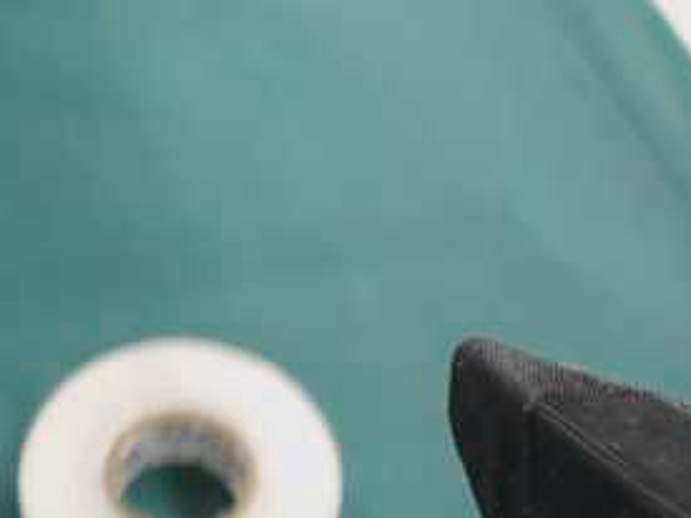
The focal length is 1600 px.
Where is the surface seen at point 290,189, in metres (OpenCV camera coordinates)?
(-0.016, -0.020, 0.459)

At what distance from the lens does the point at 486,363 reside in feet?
0.507

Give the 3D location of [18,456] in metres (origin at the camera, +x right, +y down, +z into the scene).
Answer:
(-0.082, 0.049, 0.394)

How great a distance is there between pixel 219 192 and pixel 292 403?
0.088 meters

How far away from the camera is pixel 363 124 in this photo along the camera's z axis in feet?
1.568

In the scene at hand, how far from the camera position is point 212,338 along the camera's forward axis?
16.68 inches

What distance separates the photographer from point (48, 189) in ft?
1.471

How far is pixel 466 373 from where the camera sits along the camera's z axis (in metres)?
0.162

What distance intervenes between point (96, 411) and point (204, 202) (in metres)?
0.089

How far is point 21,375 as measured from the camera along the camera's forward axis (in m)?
0.409

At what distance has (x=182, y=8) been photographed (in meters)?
0.500

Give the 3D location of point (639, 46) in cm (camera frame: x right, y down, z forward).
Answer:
(9.0, -6.6, 51.1)

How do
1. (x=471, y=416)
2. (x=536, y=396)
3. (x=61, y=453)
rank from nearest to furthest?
(x=536, y=396), (x=471, y=416), (x=61, y=453)

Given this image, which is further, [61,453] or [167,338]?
[167,338]

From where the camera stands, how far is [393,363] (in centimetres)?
42.6

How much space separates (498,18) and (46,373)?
0.630ft

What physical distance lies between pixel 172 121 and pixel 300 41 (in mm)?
53

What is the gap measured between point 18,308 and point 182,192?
0.200 ft

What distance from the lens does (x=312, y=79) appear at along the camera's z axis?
48.7cm

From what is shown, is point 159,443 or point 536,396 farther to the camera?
point 159,443

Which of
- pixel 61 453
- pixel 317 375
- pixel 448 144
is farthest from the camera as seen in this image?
pixel 448 144

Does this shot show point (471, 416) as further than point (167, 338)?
No
